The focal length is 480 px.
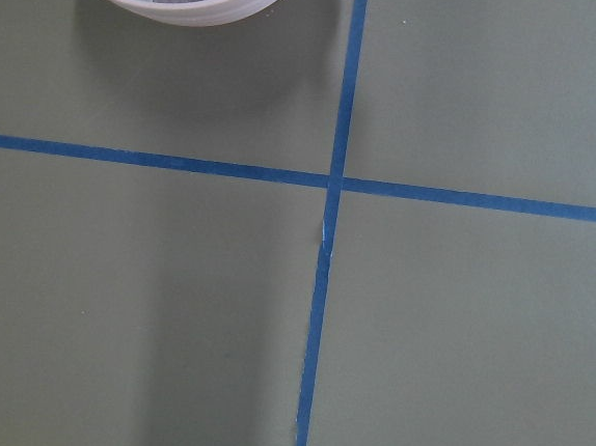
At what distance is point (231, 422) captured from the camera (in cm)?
36.1

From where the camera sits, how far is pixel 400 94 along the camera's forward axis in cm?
35.6

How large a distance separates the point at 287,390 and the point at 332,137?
192 millimetres

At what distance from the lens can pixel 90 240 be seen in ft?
1.205

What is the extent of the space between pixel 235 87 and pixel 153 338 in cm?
20.1

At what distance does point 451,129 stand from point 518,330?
0.506 feet

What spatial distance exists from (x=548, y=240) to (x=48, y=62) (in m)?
0.402

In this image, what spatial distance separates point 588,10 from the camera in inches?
13.79

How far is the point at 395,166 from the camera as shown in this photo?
0.356 metres

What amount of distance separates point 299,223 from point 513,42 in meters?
0.206

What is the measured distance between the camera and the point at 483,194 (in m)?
0.353

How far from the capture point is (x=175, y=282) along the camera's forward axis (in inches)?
14.32

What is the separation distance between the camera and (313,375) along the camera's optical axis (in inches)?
14.09

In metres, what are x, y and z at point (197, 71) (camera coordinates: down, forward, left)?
(-0.116, 0.364, 0.077)

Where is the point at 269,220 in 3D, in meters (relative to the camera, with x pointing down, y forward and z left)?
(-0.002, 0.360, 0.021)

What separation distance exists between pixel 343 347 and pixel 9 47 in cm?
34.9

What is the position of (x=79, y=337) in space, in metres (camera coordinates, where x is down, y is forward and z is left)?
(0.088, 0.367, 0.168)

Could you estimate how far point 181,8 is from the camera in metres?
0.268
